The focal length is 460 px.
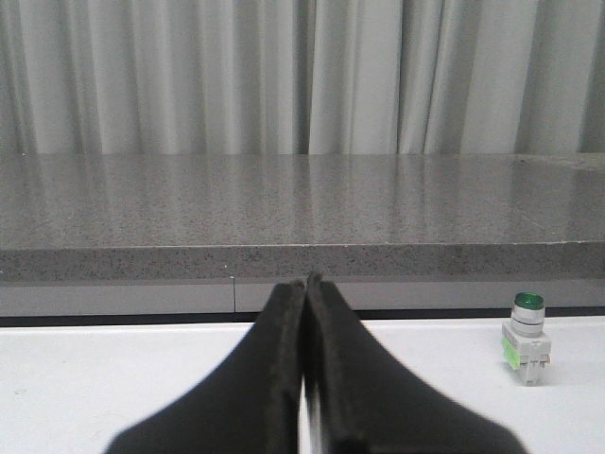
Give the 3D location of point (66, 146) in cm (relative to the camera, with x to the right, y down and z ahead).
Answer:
(-51.9, -13.5, 103.3)

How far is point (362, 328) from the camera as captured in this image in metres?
0.089

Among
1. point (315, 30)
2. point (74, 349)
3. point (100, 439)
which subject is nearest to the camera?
point (100, 439)

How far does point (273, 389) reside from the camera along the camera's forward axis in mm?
67

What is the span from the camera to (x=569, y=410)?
400 millimetres

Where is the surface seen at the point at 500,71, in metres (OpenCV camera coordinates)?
(0.437, -0.302, 1.042)

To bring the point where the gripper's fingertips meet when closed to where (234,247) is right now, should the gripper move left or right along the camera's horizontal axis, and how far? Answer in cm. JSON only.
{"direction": "left", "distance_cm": 7.4}

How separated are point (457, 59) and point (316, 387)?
1.039 metres

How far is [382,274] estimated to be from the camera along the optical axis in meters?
0.514

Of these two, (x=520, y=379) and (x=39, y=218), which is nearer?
(x=520, y=379)

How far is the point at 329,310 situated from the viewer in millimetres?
95

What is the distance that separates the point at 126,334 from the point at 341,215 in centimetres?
29.1

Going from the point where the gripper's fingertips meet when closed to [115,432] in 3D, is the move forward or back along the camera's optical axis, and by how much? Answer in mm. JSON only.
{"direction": "forward", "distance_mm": 255}

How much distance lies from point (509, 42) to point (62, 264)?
965 mm

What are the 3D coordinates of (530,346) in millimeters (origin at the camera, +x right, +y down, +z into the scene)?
(201, 123, 417)

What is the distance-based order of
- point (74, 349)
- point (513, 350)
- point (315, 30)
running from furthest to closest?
point (315, 30) → point (74, 349) → point (513, 350)

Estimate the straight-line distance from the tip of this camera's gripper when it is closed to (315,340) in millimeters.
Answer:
25

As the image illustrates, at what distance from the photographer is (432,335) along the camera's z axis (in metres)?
0.503

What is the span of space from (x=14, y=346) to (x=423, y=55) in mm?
879

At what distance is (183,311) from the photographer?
538 millimetres

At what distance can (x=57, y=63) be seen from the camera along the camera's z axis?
992 millimetres

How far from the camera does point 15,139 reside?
3.376 feet

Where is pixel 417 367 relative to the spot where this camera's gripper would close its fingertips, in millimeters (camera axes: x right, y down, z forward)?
(110, 121, 335)

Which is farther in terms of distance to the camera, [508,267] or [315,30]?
[315,30]

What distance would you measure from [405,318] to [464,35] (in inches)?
28.31

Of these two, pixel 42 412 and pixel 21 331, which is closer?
pixel 42 412

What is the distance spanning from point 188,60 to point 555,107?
33.07 inches
